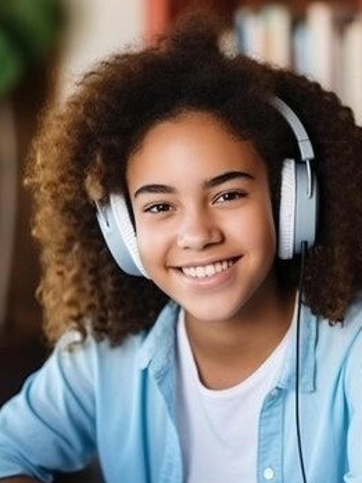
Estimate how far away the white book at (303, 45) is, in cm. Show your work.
Edge pixels: (300, 21), (304, 75)
True size ≈ 10.5 cm
Size in pixels = √((304 − 300)² + (75 − 21)²) = 54 px
Focal length ≈ 1510 px
Distance from the camera = focal length × true size / size in pixels = 1510 × 10.5 / 54 = 293.6 cm
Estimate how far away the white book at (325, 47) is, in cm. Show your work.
Edge pixels: (322, 1), (327, 90)
True size ≈ 17.1 cm
Size in pixels = √((327 − 322)² + (90 − 1)²) = 89 px
Distance from the camera = focal length × true size / size in pixels = 1510 × 17.1 / 89 = 290.1 cm
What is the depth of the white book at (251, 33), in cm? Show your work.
Edge pixels: (250, 8), (250, 56)
True size ≈ 9.6 cm
Size in pixels = 56 − 8 = 48 px
Distance from the camera = focal length × true size / size in pixels = 1510 × 9.6 / 48 = 302.0 cm
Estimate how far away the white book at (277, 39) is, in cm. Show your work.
Edge pixels: (276, 3), (277, 65)
True size ≈ 12.1 cm
Size in pixels = √((277 − 276)² + (65 − 3)²) = 62 px
Distance from the camera = focal length × true size / size in pixels = 1510 × 12.1 / 62 = 294.7 cm
